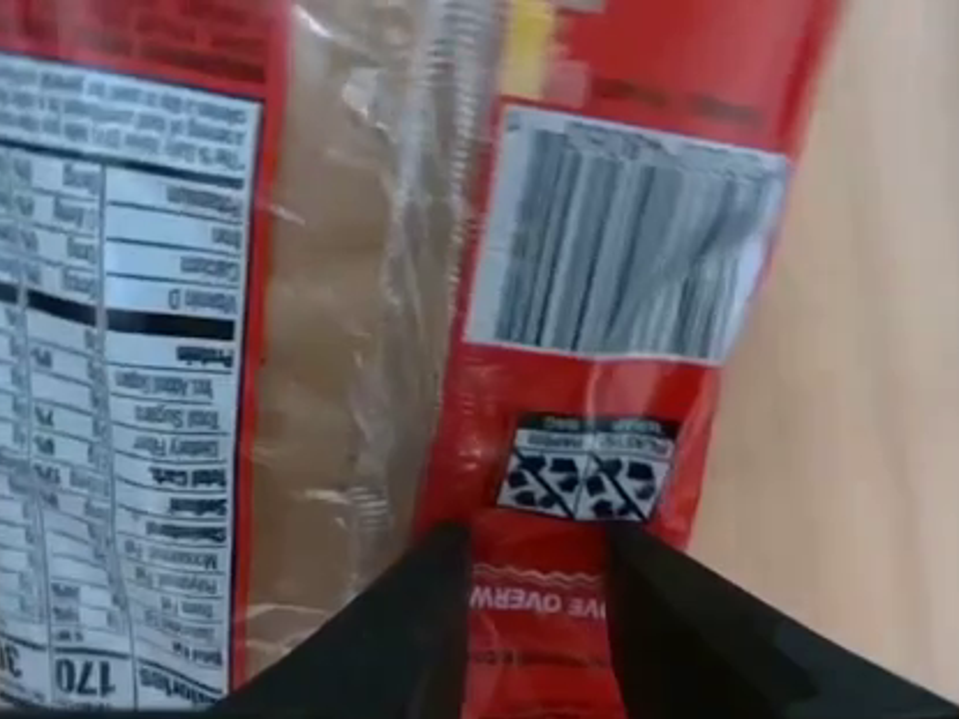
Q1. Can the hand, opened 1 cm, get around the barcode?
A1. no

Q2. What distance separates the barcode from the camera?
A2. approx. 8.2 cm

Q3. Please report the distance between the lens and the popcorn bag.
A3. approx. 8.4 cm

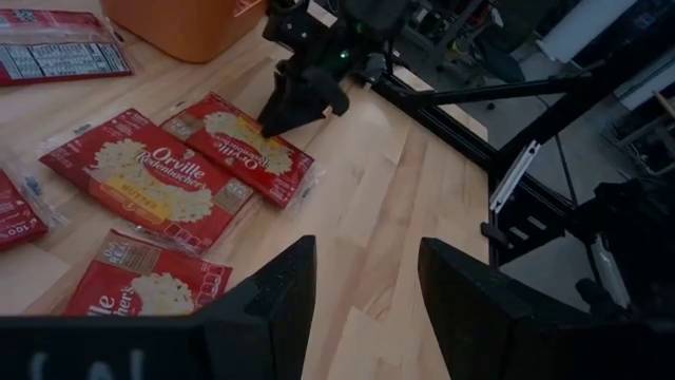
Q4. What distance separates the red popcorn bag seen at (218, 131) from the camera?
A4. approx. 40.3 cm

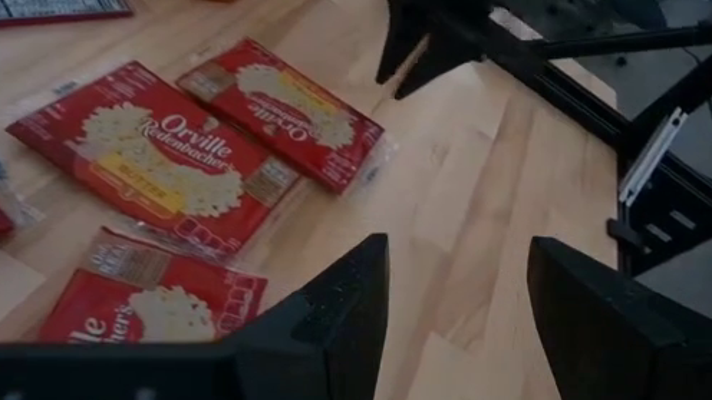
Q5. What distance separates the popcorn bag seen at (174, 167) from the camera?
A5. approx. 33.3 cm

